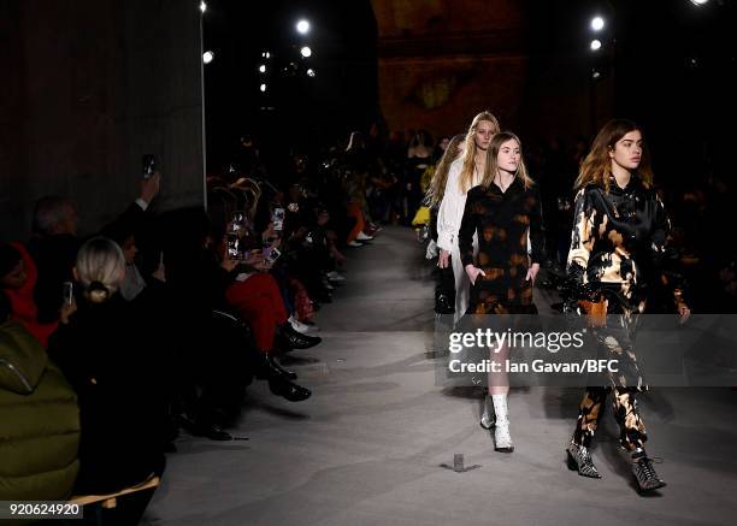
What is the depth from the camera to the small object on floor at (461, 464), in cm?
635.9
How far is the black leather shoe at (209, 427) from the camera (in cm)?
703.5
